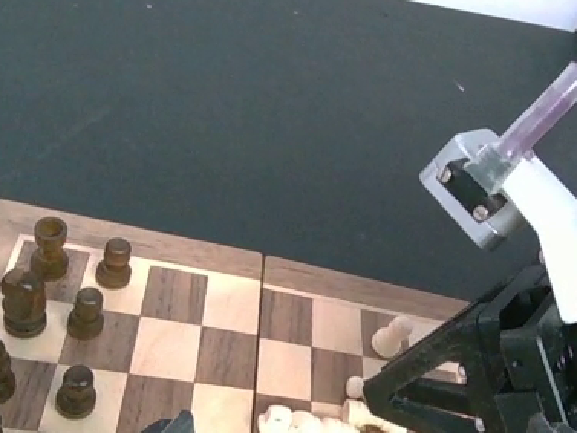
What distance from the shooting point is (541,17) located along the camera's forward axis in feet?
2.670

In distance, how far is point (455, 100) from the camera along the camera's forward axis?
57.5cm

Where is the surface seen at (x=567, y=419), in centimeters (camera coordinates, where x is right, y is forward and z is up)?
(8.8, 17.9, -6.5)

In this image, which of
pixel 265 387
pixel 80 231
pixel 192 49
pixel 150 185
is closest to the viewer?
pixel 265 387

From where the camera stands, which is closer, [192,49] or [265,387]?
[265,387]

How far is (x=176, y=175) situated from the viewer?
0.396m

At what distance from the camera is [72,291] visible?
29.4 centimetres

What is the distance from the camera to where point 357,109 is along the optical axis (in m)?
0.509

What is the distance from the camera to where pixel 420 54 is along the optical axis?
0.608 meters

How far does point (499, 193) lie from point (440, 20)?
0.526 metres

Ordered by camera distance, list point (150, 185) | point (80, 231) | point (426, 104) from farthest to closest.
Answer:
point (426, 104)
point (150, 185)
point (80, 231)

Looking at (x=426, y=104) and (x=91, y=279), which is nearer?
(x=91, y=279)

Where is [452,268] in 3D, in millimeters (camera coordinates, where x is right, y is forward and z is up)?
(119, 425, -38)

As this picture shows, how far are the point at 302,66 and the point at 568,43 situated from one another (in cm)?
45.5

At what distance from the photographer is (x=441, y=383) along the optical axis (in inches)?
10.35

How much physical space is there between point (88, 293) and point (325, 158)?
231 millimetres

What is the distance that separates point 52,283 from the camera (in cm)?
29.4

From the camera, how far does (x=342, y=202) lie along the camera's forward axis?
0.430 m

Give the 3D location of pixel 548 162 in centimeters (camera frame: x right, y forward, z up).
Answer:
(25.3, 56.4, 5.3)

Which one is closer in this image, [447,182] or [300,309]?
[447,182]

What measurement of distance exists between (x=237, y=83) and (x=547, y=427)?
1.393 ft

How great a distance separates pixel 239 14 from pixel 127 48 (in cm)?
12.2

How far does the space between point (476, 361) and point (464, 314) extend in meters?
0.039
